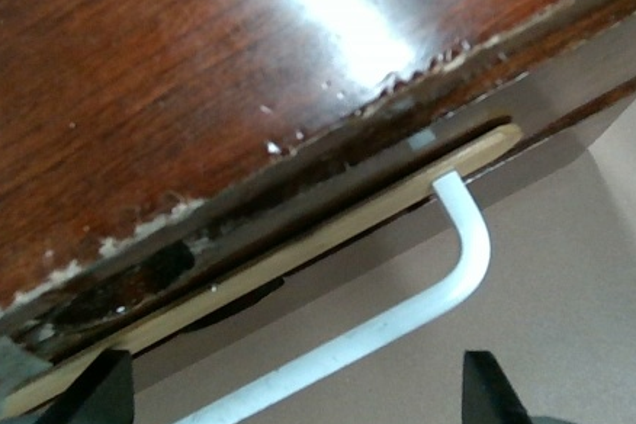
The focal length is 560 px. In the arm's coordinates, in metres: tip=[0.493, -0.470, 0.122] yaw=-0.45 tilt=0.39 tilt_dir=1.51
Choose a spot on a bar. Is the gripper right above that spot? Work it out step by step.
Bar: pixel (260, 391)
Where the gripper would land: (297, 380)
Gap right in the picture ≈ -0.004 m
Gap up in the picture ≈ -0.001 m
Picture right, in the arm's axes = (cos(yaw), sin(yaw)) = (cos(-0.45), sin(-0.45)) = (0.900, -0.435)
Picture up, in the arm's axes = (-sin(yaw), cos(yaw)) = (0.435, 0.900)
Move = gap right · picture right + gap up · picture up = -0.004 · (0.900, -0.435) + (-0.001) · (0.435, 0.900) = (-0.004, 0.001) m
Goal = tip + move = (0.493, -0.470) + (-0.004, 0.001) = (0.489, -0.469) m
Length of the move = √((-0.004)² + 0.001²) = 0.004 m
Lined up (within 0.02 m)? 0.004 < 0.02, so yes
